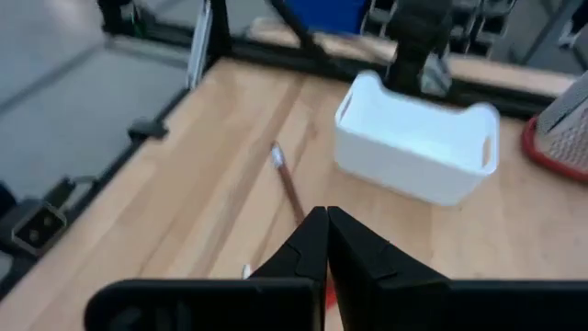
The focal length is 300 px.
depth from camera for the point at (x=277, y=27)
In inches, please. 27
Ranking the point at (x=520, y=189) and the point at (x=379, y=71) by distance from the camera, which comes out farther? point at (x=379, y=71)
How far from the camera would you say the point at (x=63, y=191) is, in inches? 14
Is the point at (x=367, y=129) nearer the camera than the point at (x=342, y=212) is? No
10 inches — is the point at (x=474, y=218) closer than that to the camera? No
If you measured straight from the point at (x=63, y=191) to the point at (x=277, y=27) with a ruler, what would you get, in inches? 21
